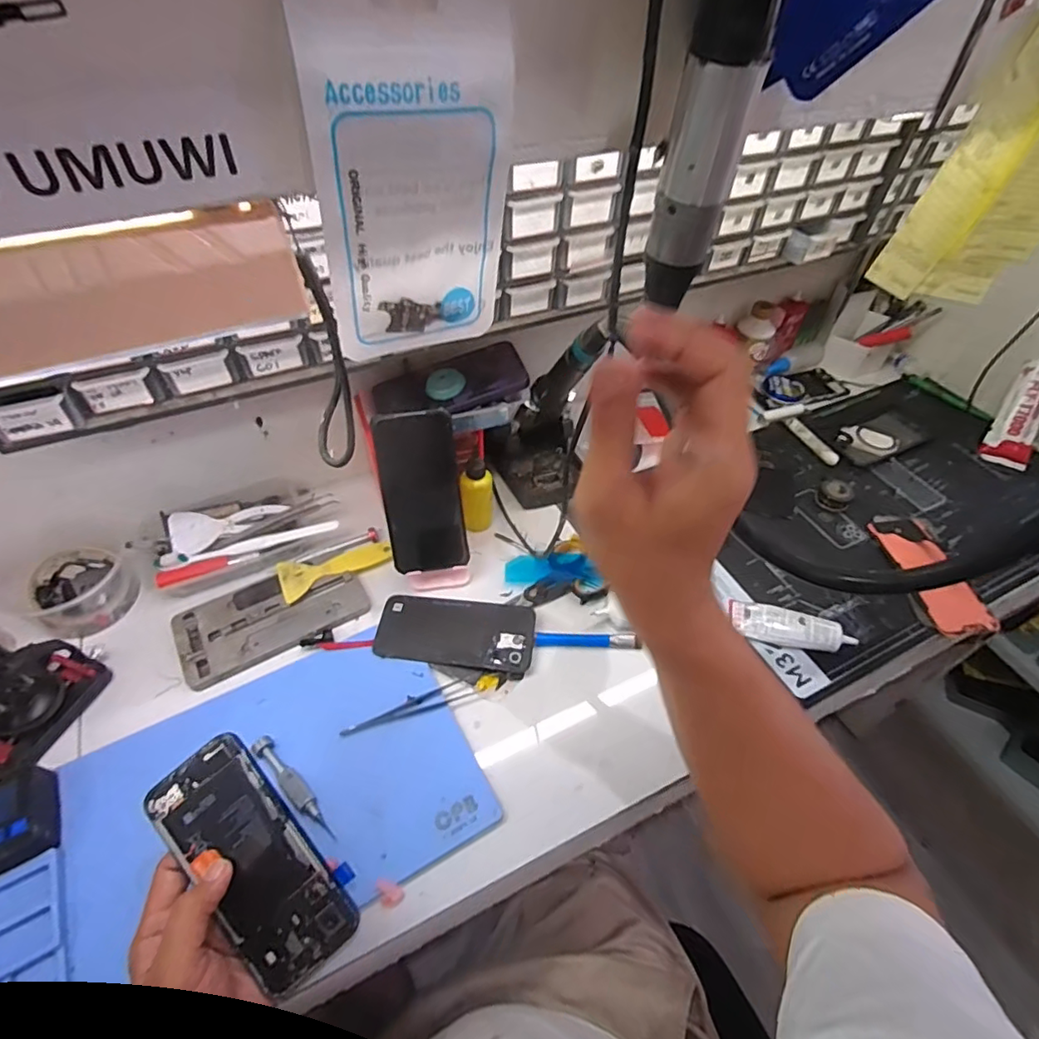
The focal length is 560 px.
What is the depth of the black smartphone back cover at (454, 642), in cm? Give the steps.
Opposite edges: (379, 619), (534, 646)
Physical size across the view ≈ 16.0 cm
Size in pixels = √((534 − 379)² + (646 − 619)²) = 157 px
Depth = focal length × physical size ÷ size in pixels = 560 × 16.0 ÷ 157 = 57.1 cm
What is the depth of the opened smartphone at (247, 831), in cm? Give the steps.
Opposite edges: (183, 762), (321, 965)
Physical size across the view ≈ 16.6 cm
Size in pixels = √((321 − 183)² + (965 − 762)²) = 245 px
Depth = focal length × physical size ÷ size in pixels = 560 × 16.6 ÷ 245 = 37.9 cm
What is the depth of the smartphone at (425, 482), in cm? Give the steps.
Opposite edges: (410, 412), (434, 571)
Physical size across the view ≈ 16.3 cm
Size in pixels = √((434 − 410)² + (571 − 412)²) = 161 px
Depth = focal length × physical size ÷ size in pixels = 560 × 16.3 ÷ 161 = 56.7 cm
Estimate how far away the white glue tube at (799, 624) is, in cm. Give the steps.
Opposite edges: (727, 614), (859, 643)
Physical size across the view ≈ 13.9 cm
Size in pixels = √((859 − 727)² + (643 − 614)²) = 135 px
Depth = focal length × physical size ÷ size in pixels = 560 × 13.9 ÷ 135 = 57.7 cm
